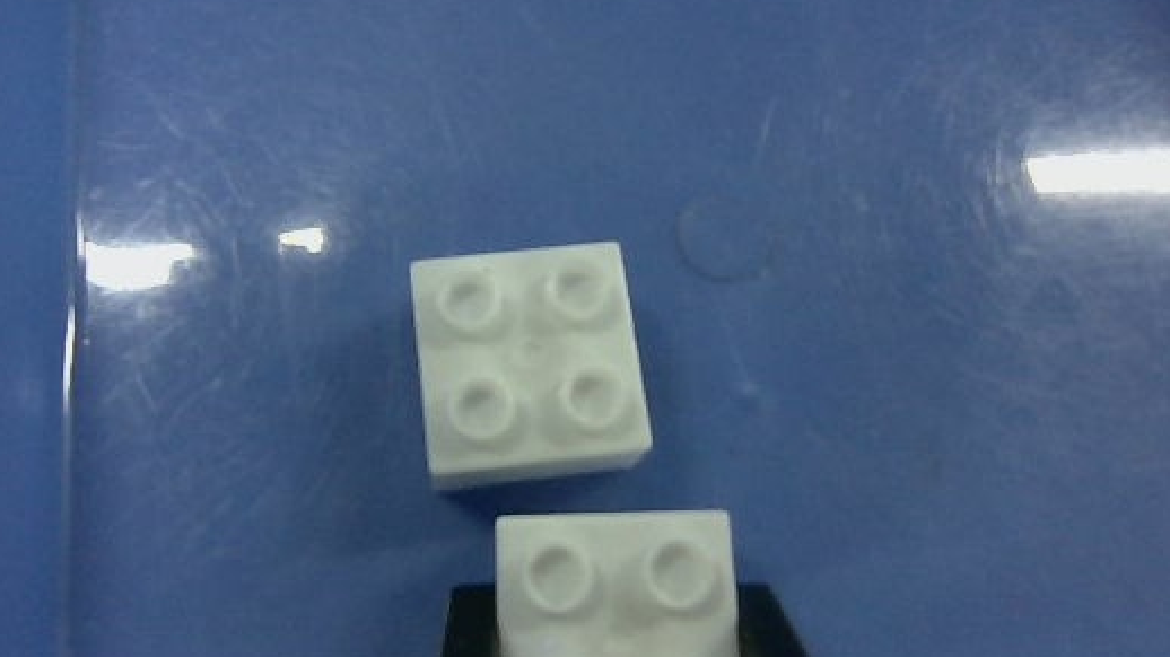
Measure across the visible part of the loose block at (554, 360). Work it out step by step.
Actual span ≈ 3.3 cm
Opposite edges: (421, 376), (639, 350)
Span in pixels = √((639 − 421)² + (376 − 350)²) = 220 px
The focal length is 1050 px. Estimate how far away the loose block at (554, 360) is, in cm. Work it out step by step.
Depth = focal length × actual span / span in pixels = 1050 × 3.3 / 220 = 15.8 cm
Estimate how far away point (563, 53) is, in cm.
19.4
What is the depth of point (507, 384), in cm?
15.3
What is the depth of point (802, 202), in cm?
18.7
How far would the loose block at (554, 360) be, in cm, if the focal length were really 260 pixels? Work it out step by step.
Depth = focal length × actual span / span in pixels = 260 × 3.3 / 220 = 3.9 cm
